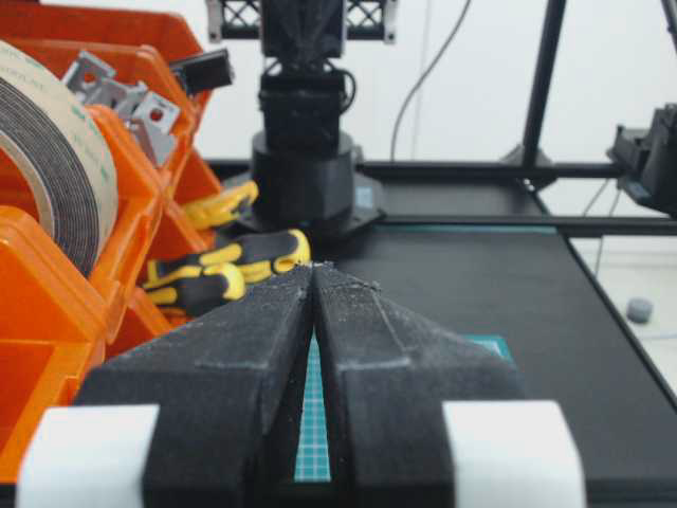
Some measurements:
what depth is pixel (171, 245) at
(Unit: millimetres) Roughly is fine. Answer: 438 mm
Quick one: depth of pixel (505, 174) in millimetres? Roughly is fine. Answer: 884 mm
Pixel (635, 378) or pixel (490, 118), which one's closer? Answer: pixel (635, 378)
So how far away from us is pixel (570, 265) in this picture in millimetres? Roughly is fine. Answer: 692 mm
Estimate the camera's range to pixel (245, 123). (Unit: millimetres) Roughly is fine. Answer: 1413 mm
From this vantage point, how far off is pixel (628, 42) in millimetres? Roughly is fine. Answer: 1335 mm
